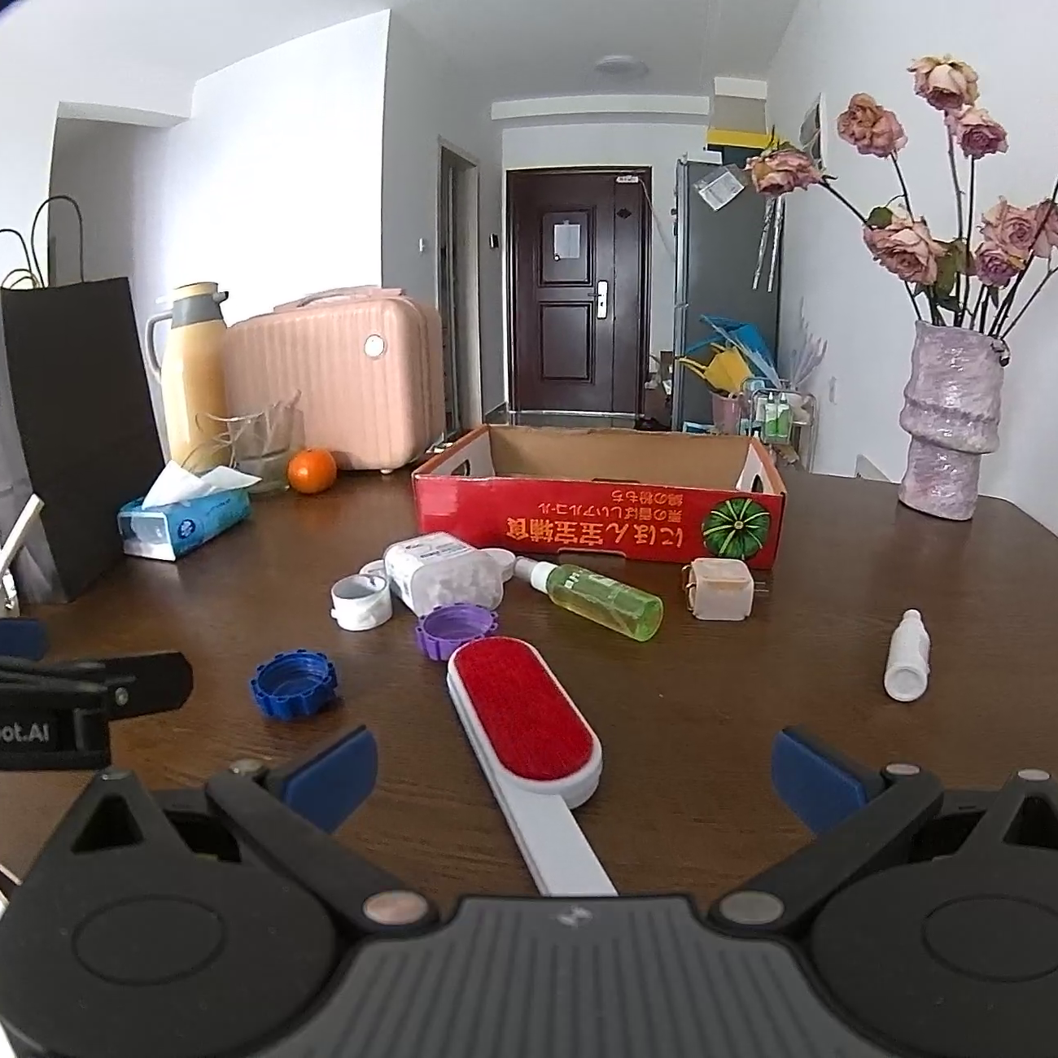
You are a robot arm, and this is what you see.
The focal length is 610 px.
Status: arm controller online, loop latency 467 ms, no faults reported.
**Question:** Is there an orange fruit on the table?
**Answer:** Yes, there is an orange fruit on the table.

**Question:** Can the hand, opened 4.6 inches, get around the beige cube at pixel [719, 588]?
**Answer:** yep

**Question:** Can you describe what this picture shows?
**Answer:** A black gripper with blue fingertips faces a dark wooden table holding a red cardboard box, a red and white brush, bottles, caps and other household items, with a pink suitcase, a vase of flowers and a dark door further back.

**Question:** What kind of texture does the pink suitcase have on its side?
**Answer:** Its side has vertical ridges.

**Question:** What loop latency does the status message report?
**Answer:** 467 ms

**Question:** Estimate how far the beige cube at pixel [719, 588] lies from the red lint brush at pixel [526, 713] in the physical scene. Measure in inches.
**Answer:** about 7.6 inches

